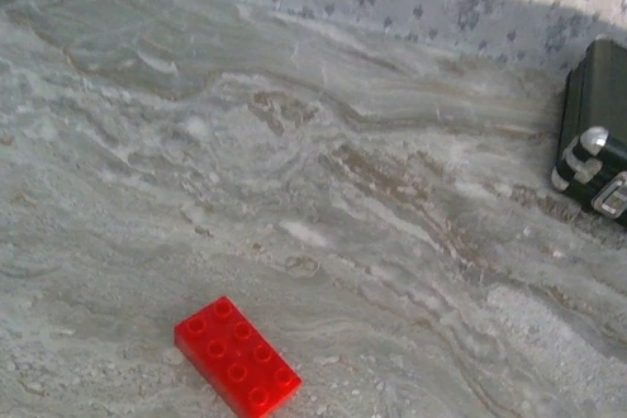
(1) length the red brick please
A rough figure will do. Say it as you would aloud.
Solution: Six centimetres
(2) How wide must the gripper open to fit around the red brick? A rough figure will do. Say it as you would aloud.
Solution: Three centimetres
